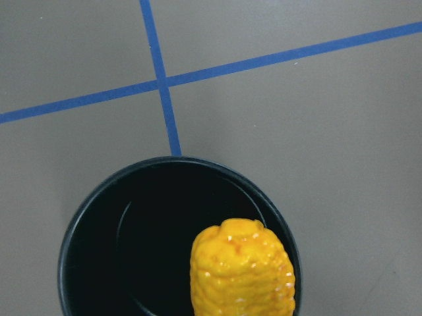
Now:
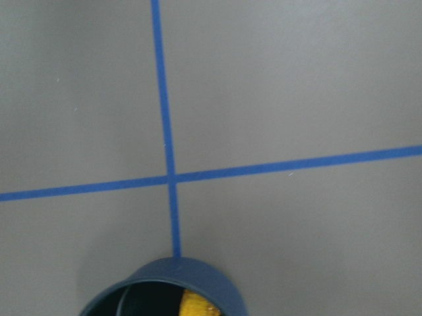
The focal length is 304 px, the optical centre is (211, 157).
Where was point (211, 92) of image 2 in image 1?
out of view
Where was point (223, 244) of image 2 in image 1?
[225, 148]
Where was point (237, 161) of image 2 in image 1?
[233, 56]
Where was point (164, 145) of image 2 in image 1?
[151, 46]
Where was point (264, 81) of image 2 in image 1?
out of view
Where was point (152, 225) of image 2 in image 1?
[145, 136]
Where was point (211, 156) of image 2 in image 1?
[204, 53]
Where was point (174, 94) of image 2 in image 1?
out of view
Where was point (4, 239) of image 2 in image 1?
out of view
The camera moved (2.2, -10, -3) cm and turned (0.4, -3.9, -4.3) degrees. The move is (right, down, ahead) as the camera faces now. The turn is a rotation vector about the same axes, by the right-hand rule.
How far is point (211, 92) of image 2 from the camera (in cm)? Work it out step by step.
Match in image 1: out of view, so can't triangulate
Depth by eye ≈ 33.7 cm
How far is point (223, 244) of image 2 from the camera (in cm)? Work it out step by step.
Match in image 1: (225, 148)
Lens distortion: small
With the camera's turn undone = (225, 148) rotated by (-0.4, 3.9, 4.3) degrees = (246, 152)
Shift in y = 152 − 244 = -92 px
Pixels from centre = 152 − 157 = -5 px
Depth = (focal length × move down − pixels from centre × move ahead) ÷ shift = (304 × (-10) − (-5) × (-3)) ÷ (-92) = (-3040 − 15) ÷ (-92) = -3055 ÷ (-92) = 33.2 cm
